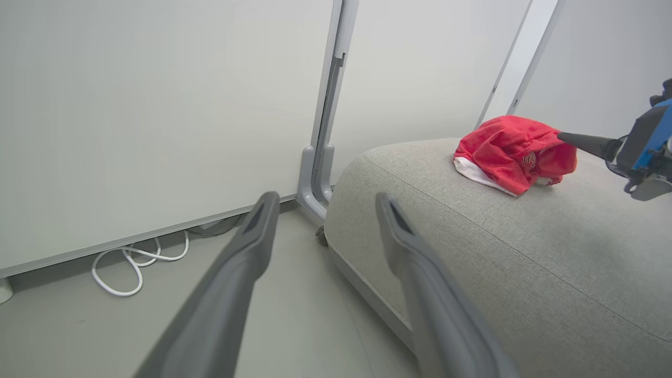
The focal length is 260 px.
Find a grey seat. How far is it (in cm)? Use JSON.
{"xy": [556, 253], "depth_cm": 30.1}
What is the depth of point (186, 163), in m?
0.545
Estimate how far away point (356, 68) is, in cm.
72.0
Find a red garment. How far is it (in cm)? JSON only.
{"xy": [514, 147], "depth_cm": 39.7}
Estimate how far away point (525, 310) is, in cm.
29.1
